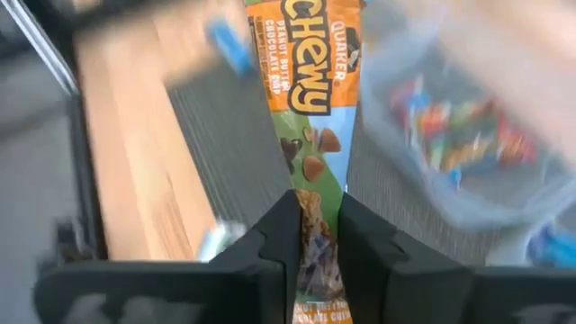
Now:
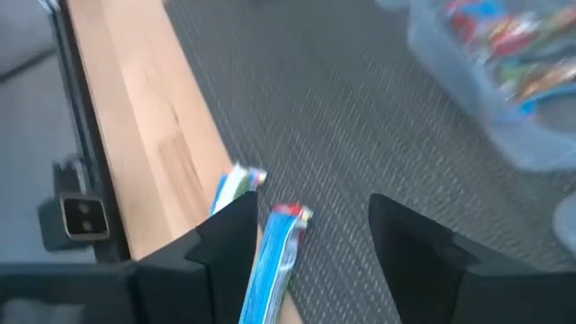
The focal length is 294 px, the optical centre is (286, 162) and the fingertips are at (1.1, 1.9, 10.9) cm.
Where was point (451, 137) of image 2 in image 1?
[401, 201]
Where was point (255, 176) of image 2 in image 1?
[235, 232]
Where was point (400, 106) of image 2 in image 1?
[360, 177]
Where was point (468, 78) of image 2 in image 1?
[408, 157]
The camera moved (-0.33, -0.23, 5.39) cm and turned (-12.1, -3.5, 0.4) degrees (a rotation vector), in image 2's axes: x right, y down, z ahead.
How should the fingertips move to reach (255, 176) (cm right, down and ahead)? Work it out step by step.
In image 1: (235, 232)
Lens distortion: small
Corrected for the turn = (235, 232) rotated by (12.1, 3.5, -0.4) degrees = (255, 169)
Parallax in y = 169 - 176 = -7 px, too small to triangulate
Depth by eye ≈ 27.7 cm
Right of the camera = (x - centre x) × depth / focal length = (255 - 286) × 27.7 / 294 = -2.9 cm
Down from the camera = (y - centre y) × depth / focal length = (176 - 162) × 27.7 / 294 = 1.3 cm
Offset = (right, down, depth) - fingertips = (-2.9, 1.3, 27.7) - (1.1, 1.9, 10.9) = (-4.0, -0.6, 16.8) cm
If I closed now, would that point be between the fingertips? no
